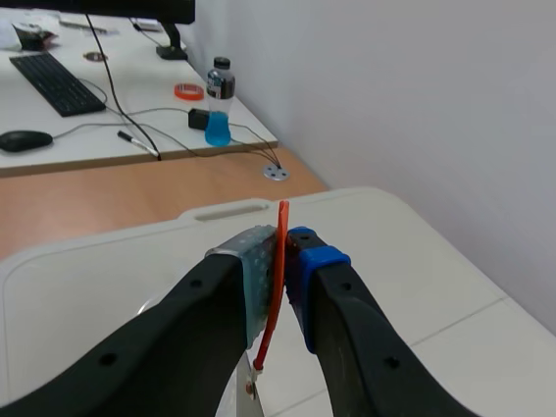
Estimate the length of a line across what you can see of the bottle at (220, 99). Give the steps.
Physical size ≈ 22.6 cm
Endpoints: (218, 145), (222, 57)
Apparent size = sqrt((222 - 218)^2 + (145 - 57)^2) = 88 px
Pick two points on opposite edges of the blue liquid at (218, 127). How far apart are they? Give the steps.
Physical size ≈ 8.7 cm
Endpoints: (218, 112), (218, 145)
Apparent size = 145 - 112 = 33 px
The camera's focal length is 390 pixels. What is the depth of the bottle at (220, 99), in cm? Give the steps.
Distance = focal length * physical size / apparent size = 390 * 22.6 / 88 = 100.2 cm
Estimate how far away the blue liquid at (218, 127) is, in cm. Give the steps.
Distance = focal length * physical size / apparent size = 390 * 8.7 / 33 = 102.8 cm
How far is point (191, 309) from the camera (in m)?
0.08
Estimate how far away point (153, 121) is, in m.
1.06
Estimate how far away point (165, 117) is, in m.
1.09
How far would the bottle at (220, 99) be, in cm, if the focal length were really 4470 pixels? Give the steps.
Distance = focal length * physical size / apparent size = 4470 * 22.6 / 88 = 1148.0 cm
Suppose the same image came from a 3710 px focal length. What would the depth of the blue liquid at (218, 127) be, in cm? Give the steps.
Distance = focal length * physical size / apparent size = 3710 * 8.7 / 33 = 978.1 cm
